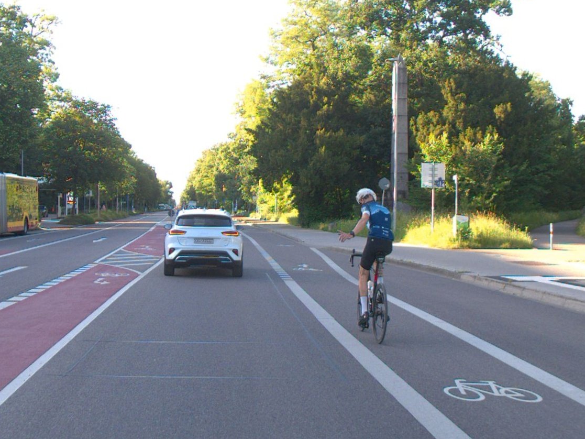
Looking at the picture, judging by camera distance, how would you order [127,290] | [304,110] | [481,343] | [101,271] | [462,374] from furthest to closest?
[304,110] > [101,271] > [127,290] > [481,343] > [462,374]

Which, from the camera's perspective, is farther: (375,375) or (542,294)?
(542,294)

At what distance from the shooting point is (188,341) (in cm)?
984

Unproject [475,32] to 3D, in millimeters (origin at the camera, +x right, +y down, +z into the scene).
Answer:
(13345, -13093, 63286)

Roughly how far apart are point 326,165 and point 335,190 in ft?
37.2

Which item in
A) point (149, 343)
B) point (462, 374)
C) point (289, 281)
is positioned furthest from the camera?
point (289, 281)

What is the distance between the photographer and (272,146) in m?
62.5

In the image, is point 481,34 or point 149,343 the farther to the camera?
point 481,34

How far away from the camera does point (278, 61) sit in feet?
239

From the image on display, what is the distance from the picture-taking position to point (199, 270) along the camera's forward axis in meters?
18.1

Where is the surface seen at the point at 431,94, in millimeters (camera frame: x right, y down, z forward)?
(10038, -8671, 62297)

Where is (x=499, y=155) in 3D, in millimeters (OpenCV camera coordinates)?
(14329, -4239, 60119)

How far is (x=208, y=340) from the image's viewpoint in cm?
998

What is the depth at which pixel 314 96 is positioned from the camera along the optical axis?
209 feet

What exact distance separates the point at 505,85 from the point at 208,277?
46517 mm

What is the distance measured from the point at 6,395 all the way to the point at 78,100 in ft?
239

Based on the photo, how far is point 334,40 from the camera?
76057 mm

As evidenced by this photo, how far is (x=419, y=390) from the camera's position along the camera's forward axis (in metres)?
7.56

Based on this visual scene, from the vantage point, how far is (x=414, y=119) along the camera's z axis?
202 feet

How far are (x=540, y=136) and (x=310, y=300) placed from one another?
166ft

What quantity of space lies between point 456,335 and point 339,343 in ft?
5.80

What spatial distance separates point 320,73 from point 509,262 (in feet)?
138

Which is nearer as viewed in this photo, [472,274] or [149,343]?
[149,343]
